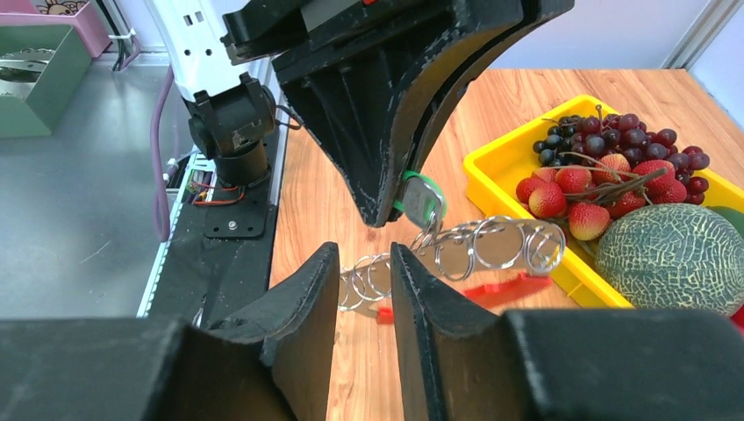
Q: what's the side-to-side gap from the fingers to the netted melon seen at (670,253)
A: Should be 267 millimeters right.
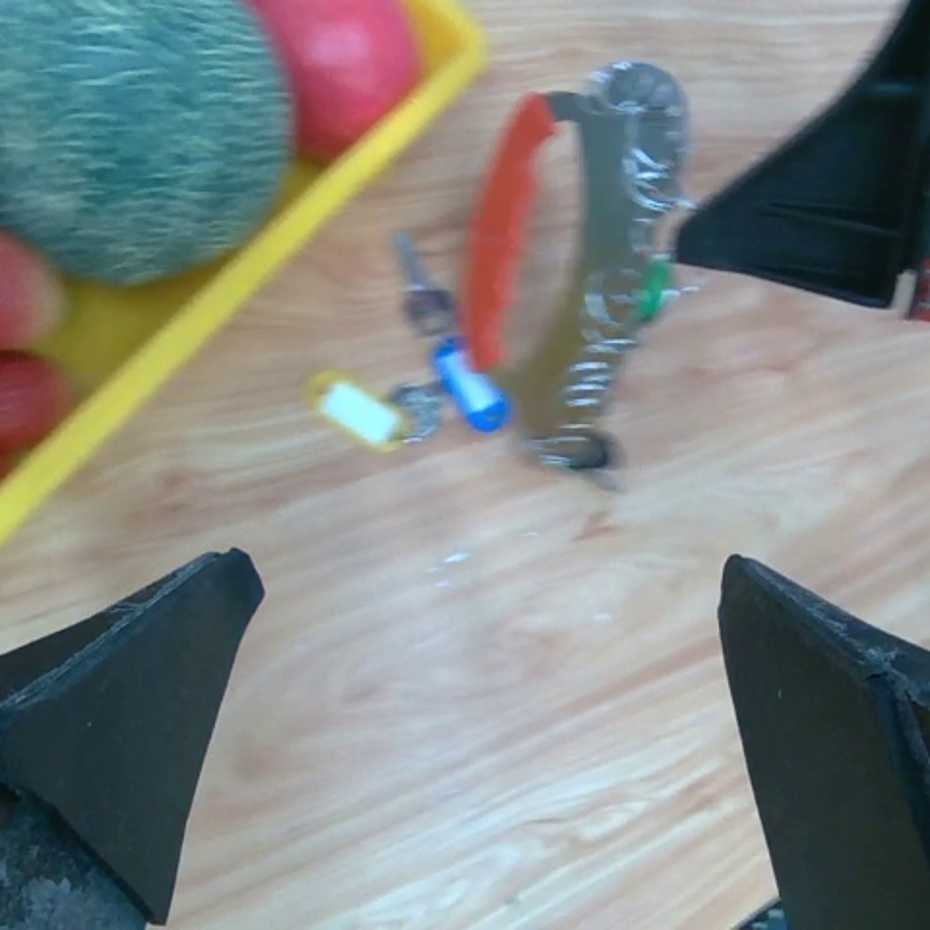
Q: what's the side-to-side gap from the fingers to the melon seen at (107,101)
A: Should be 109 millimeters left.
